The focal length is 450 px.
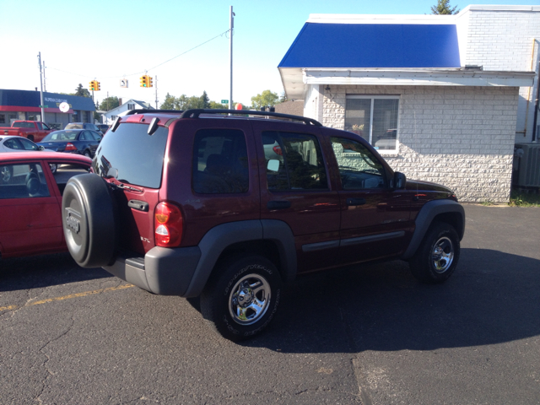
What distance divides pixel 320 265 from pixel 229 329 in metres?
1.22

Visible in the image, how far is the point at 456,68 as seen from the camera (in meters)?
11.0

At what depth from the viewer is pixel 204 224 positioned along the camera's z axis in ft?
12.3

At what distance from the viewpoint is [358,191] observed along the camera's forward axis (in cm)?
482

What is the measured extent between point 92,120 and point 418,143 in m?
65.4

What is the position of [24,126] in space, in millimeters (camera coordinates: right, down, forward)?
(-15224, -4690, 27859)

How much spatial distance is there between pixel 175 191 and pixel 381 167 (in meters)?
2.59

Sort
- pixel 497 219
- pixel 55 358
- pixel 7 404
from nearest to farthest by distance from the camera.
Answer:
1. pixel 7 404
2. pixel 55 358
3. pixel 497 219

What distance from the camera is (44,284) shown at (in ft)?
18.1

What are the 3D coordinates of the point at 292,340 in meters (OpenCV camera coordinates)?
(0.21, 1.29, 4.19)

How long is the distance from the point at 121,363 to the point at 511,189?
504 inches

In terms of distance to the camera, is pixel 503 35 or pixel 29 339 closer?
pixel 29 339

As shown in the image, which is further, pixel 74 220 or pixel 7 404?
pixel 74 220

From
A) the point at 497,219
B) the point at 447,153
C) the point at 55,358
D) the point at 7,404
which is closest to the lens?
the point at 7,404

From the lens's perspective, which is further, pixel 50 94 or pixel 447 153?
pixel 50 94

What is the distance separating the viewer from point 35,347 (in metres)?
3.93

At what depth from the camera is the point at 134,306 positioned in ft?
16.0

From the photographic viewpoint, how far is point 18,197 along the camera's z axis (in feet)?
18.4

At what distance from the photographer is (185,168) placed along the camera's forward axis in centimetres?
368

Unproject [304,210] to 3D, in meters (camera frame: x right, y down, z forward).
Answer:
(0.33, 0.08, 4.36)

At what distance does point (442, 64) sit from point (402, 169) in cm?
343

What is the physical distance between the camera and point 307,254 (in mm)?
4492

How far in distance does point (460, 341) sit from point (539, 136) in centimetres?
1262
